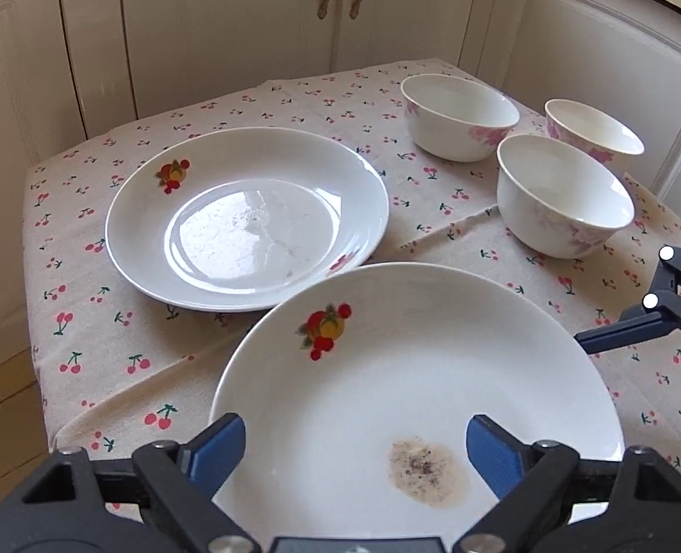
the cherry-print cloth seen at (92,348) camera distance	0.218 meters.
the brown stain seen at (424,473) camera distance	0.173 meters.
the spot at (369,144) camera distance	0.377 meters.
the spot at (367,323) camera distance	0.218 meters.
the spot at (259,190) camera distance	0.317 meters.
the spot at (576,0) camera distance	0.636 meters.
